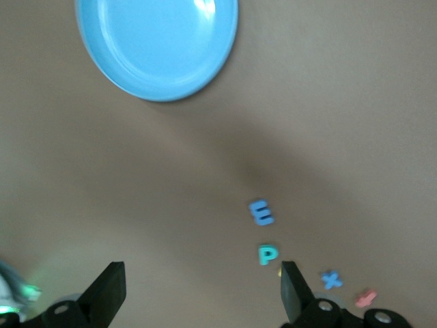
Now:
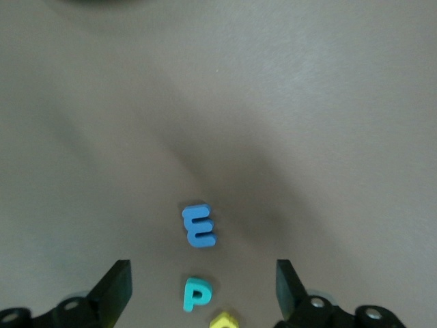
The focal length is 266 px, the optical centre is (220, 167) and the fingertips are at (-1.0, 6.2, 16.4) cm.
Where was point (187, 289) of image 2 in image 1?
[260, 252]
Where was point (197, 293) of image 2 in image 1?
[268, 253]
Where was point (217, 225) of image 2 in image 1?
[273, 210]
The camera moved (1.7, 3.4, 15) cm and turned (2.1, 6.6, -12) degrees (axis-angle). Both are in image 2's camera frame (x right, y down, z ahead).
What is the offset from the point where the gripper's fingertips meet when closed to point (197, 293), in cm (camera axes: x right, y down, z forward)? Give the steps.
Same point in image 1: (268, 253)
Lens distortion: small
Without the rotation = (268, 253) rotated by (-2.1, -6.6, 12) degrees = (218, 268)
Disparity in y = 268 − 293 = -25 px
Pixels from centre = 268 − 167 = 101 px
Depth = (focal length × move down − pixels from centre × move ahead) / disparity = (266 × 3.4 − 101 × 15) / (-25) = (904.4 − 1515) / (-25) = -610.6 / (-25) = 24.4 cm
Right of the camera = (x − centre x) × depth / focal length = (197 − 220) × 24.4 / 266 = -2.1 cm
Down from the camera = (y − centre y) × depth / focal length = (293 − 167) × 24.4 / 266 = 11.6 cm
Offset = (right, down, depth) − fingertips = (-2.1, 11.6, 24.4) − (-1.0, 6.2, 16.4) = (-1.1, 5.4, 8.0) cm
Between the fingers? no
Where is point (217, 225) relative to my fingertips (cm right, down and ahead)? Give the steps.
Same point in image 1: (273, 210)
Lens distortion: small, but the point shifts too little to triangulate reliably
Estimated depth ≈ 22.9 cm
Right of the camera = (x − centre x) × depth / focal length = (217 − 220) × 22.9 / 266 = -0.3 cm
Down from the camera = (y − centre y) × depth / focal length = (225 − 167) × 22.9 / 266 = 5.0 cm
Offset = (right, down, depth) − fingertips = (-0.3, 5.0, 22.9) − (-1.0, 6.2, 16.4) = (0.7, -1.2, 6.5) cm
Between the fingers? no
